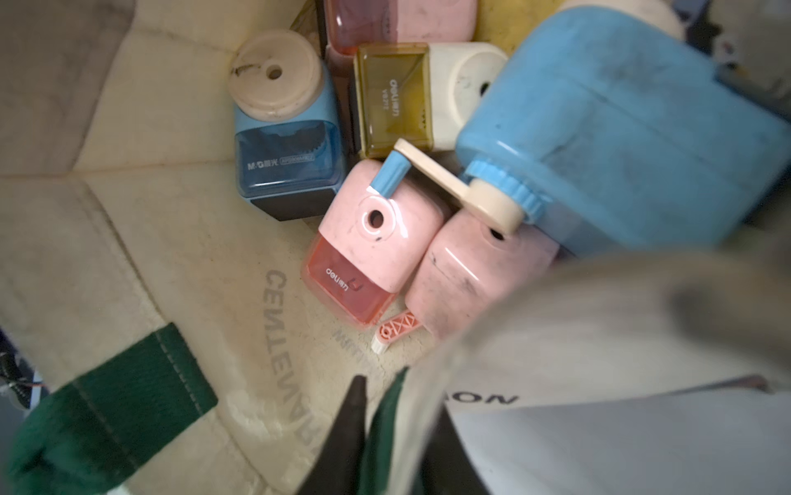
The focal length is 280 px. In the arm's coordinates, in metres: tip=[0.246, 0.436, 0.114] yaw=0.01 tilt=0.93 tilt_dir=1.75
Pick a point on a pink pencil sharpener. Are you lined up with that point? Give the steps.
Pink pencil sharpener: pixel (375, 236)
Spot straight below the gripper: (388, 395)
Offset right in the image ≈ -0.006 m
Offset up in the image ≈ 0.058 m
Image right, in the arm's axes = (cos(yaw), sin(yaw)) = (cos(0.01), sin(0.01)) = (1.000, 0.010)
Image up, in the arm's axes = (-sin(yaw), cos(yaw)) = (-0.010, 1.000)
Move = offset right · image right + offset up · image up = -0.006 · (1.000, 0.010) + 0.058 · (-0.010, 1.000) = (-0.007, 0.058) m
New position = tip + move = (0.246, 0.436) + (-0.007, 0.058) = (0.239, 0.494) m
Distance to move = √((-0.007)² + 0.058²) = 0.058 m
Lined up (within 0.02 m)? 0.058 ≥ 0.02, so no
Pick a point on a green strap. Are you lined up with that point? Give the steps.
Green strap: pixel (100, 427)
Spot straight below the gripper: (388, 395)
Offset right in the image ≈ -0.108 m
Offset up in the image ≈ -0.011 m
Image right, in the arm's axes = (cos(yaw), sin(yaw)) = (cos(0.01), sin(0.01)) = (1.000, 0.010)
Image up, in the arm's axes = (-sin(yaw), cos(yaw)) = (-0.010, 1.000)
Move = offset right · image right + offset up · image up = -0.108 · (1.000, 0.010) + (-0.011) · (-0.010, 1.000) = (-0.108, -0.012) m
New position = tip + move = (0.246, 0.436) + (-0.108, -0.012) = (0.138, 0.424) m
Distance to move = √((-0.108)² + (-0.012)²) = 0.109 m
Lined up (within 0.02 m)? 0.109 ≥ 0.02, so no
